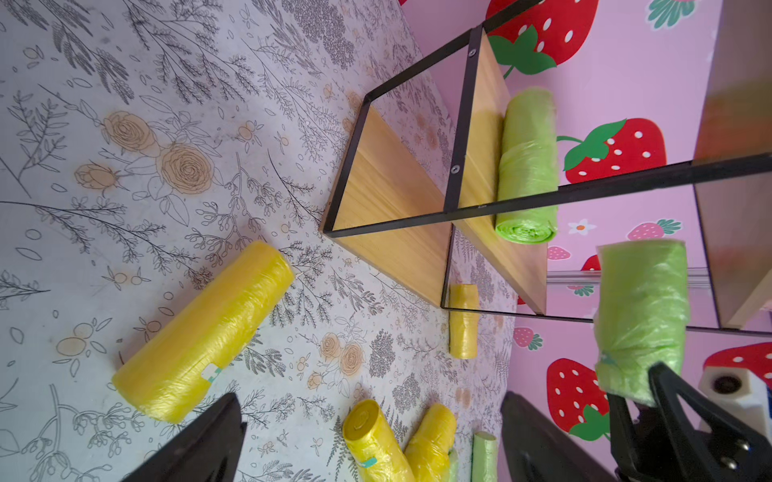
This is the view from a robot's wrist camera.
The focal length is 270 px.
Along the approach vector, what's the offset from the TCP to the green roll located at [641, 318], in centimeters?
The green roll located at [641, 318]: 11.2 centimeters.

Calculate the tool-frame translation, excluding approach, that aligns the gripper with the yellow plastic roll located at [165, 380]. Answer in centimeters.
It's 13.8 centimeters to the left and 6.2 centimeters down.

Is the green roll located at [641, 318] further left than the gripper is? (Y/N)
N

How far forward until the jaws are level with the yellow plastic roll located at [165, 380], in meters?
0.059 meters or so.

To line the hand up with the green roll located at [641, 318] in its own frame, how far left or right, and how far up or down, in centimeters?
The in-plane displacement from the gripper axis to the green roll located at [641, 318] amounts to 22.0 centimeters to the right and 6.0 centimeters down.

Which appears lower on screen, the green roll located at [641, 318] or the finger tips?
In the shot, the finger tips appear lower than the green roll located at [641, 318].

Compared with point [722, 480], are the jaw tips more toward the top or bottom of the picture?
The jaw tips are closer to the top edge than point [722, 480].

